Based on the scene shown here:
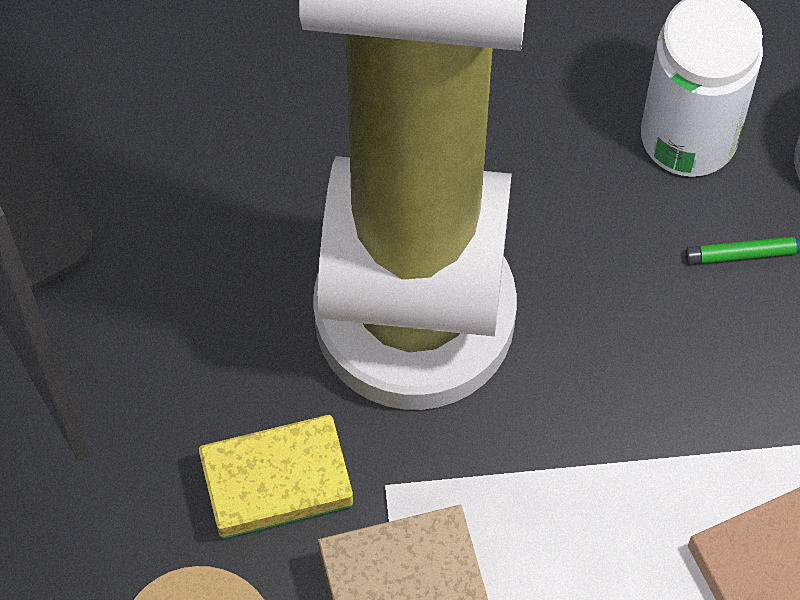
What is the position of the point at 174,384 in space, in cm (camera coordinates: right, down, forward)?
(-14.4, 5.4, 156.9)

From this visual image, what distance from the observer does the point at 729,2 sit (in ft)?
4.975

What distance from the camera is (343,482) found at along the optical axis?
151.5 cm

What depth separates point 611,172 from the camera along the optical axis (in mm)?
1627

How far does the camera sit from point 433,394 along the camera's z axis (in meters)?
1.536

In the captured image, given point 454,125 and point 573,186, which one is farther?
point 573,186

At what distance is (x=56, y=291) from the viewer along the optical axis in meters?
1.594

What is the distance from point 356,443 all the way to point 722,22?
34.7 cm

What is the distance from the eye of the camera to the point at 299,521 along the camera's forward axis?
1.532m

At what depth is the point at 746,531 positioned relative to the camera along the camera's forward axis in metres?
1.504

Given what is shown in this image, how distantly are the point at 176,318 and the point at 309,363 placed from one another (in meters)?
0.092

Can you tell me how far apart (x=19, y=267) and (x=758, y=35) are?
539mm

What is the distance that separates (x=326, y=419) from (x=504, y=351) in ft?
0.401

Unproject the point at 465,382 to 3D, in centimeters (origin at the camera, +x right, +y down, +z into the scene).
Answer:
(4.1, 5.1, 153.7)

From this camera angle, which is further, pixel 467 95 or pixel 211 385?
pixel 211 385

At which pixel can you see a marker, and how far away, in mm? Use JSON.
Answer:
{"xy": [742, 250], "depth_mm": 1593}

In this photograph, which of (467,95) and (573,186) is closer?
(467,95)

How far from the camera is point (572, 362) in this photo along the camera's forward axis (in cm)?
157.4
